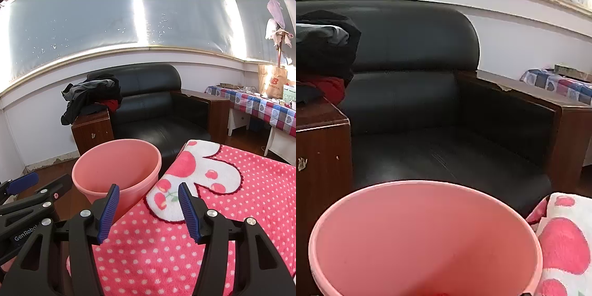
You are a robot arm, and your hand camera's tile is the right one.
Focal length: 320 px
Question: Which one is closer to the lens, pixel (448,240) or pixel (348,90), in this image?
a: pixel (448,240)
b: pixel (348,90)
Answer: a: pixel (448,240)

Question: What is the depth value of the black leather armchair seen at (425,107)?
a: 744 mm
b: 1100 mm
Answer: b: 1100 mm

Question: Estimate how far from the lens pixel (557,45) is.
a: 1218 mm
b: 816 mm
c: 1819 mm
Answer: c: 1819 mm

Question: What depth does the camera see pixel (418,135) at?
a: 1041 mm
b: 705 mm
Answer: a: 1041 mm

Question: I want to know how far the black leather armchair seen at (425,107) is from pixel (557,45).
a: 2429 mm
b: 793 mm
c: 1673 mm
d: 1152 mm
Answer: d: 1152 mm

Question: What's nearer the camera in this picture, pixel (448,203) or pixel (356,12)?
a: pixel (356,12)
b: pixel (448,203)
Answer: b: pixel (448,203)

